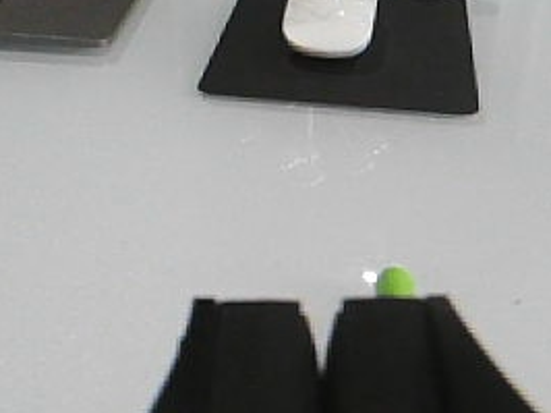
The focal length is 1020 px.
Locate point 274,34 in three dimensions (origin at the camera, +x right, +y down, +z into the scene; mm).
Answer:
(-1, -112, 658)

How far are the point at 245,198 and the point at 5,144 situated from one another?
0.132 m

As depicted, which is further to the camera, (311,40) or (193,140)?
(311,40)

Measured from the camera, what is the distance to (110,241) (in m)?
0.456

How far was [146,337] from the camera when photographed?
0.402m

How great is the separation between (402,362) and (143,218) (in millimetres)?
373

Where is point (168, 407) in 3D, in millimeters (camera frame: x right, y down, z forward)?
(-10, 19, 100)

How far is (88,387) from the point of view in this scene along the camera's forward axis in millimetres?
378

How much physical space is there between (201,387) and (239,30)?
1.881 feet

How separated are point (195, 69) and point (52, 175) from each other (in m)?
0.142

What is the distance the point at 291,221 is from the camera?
47.4 cm

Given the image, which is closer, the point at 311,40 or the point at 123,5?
the point at 311,40

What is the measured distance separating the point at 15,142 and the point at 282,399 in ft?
1.480

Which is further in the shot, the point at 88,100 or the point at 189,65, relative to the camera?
the point at 189,65

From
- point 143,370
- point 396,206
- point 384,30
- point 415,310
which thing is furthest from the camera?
point 384,30

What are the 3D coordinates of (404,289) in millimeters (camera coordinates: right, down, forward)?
(52, 33, 410)

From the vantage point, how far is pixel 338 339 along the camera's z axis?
0.113 metres

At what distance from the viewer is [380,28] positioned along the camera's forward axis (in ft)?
2.207

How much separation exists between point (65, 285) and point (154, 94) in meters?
0.179

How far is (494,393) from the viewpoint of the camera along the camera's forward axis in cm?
10.1

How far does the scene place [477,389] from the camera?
0.331ft

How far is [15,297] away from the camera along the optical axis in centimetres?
42.1

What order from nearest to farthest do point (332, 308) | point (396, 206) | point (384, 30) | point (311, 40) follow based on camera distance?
point (332, 308) < point (396, 206) < point (311, 40) < point (384, 30)
